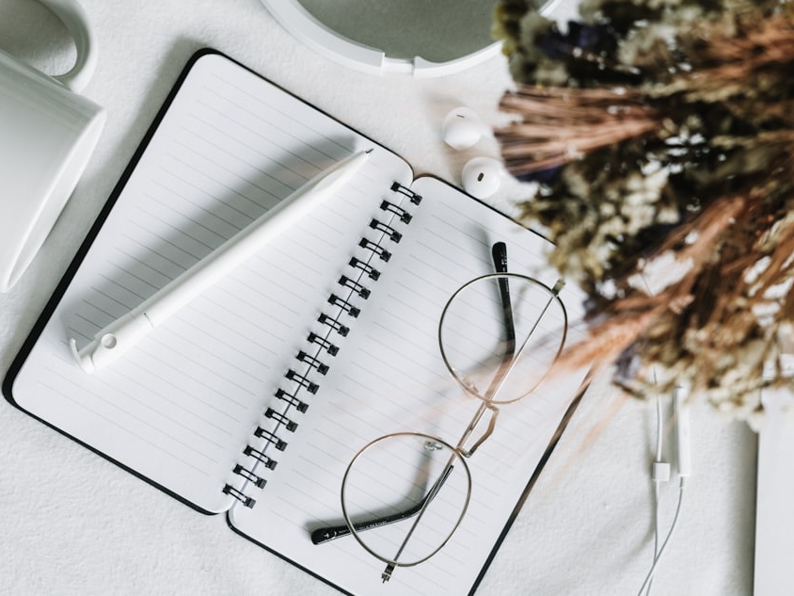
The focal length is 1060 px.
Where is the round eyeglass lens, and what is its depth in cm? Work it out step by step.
Location: (405, 496)
Edges: (370, 552), (440, 441)
Span in the image = sqrt((440 - 370)^2 + (552 - 441)^2) = 131 px
Real span: about 5.4 cm
Depth = focal length * real span / span in the image = 1060 * 5.4 / 131 = 43.7 cm
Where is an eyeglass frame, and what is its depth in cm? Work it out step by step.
Location: (467, 435)
Edges: (371, 554), (560, 280)
Span in the image = sqrt((560 - 371)^2 + (554 - 280)^2) = 333 px
Real span: about 13.5 cm
Depth = focal length * real span / span in the image = 1060 * 13.5 / 333 = 43.0 cm
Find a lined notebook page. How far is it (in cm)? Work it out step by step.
Location: (230, 322)
Edges: (121, 461), (291, 96)
Span in the image = sqrt((291 - 121)^2 + (461 - 96)^2) = 403 px
Real span: about 16.3 cm
Depth = focal length * real span / span in the image = 1060 * 16.3 / 403 = 42.9 cm
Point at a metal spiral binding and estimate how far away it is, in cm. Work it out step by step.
Location: (324, 343)
Edges: (236, 498), (408, 190)
Span in the image = sqrt((408 - 236)^2 + (498 - 190)^2) = 353 px
Real span: about 14.3 cm
Depth = focal length * real span / span in the image = 1060 * 14.3 / 353 = 42.9 cm
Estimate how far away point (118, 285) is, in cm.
42.8
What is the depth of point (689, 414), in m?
0.447
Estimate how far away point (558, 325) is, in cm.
44.2
